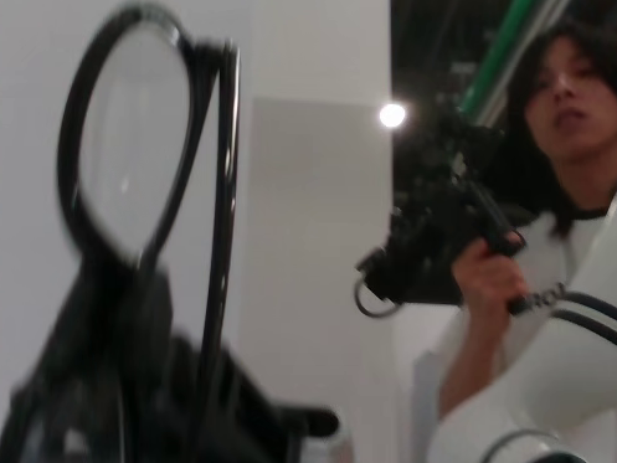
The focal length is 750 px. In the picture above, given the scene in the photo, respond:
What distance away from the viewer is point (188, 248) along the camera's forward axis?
2.783 feet

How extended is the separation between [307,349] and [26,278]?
3.215 ft

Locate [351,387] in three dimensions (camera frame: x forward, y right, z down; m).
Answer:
(1.689, 0.096, 0.347)

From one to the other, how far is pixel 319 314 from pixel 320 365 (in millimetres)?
118

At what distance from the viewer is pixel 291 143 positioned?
1901 millimetres

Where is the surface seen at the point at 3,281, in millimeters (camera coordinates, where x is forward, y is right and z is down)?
(801, -319, 52)

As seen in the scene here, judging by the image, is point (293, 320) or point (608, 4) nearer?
point (293, 320)

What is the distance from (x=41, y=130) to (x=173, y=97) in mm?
156

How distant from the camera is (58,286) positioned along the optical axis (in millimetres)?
808

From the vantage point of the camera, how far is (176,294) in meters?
0.822

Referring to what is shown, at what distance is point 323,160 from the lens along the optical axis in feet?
6.210

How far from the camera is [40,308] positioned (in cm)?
79.6

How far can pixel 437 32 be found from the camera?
428.5 centimetres

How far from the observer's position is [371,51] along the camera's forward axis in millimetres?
2009

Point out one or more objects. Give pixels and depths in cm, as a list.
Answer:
- lens (128, 138): 88.4 cm

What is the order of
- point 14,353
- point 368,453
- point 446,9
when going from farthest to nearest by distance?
point 446,9 > point 368,453 > point 14,353

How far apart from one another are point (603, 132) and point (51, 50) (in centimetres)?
75.4

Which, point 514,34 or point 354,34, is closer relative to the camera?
point 354,34
